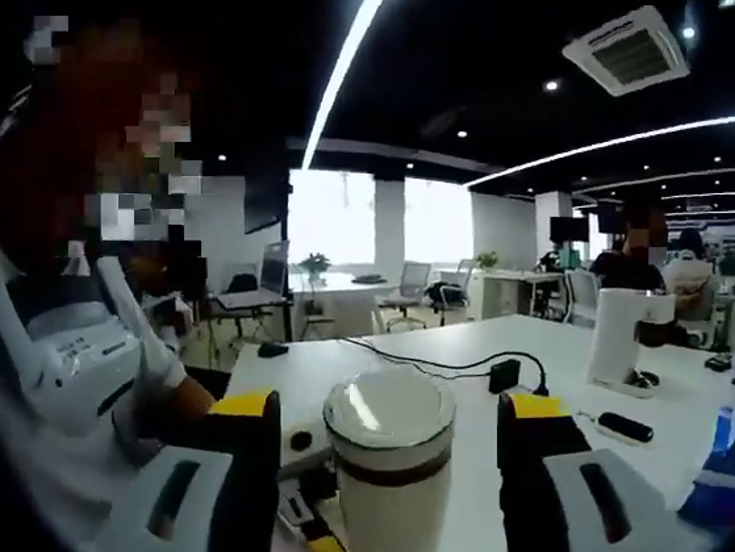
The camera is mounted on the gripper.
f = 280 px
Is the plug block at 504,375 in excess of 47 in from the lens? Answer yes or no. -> no
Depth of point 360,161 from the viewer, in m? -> 5.107 m
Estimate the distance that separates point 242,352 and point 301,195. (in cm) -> 448.5 cm
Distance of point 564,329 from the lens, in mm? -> 879 mm
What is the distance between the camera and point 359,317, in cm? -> 317.6 cm
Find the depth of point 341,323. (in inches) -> 125.2 in
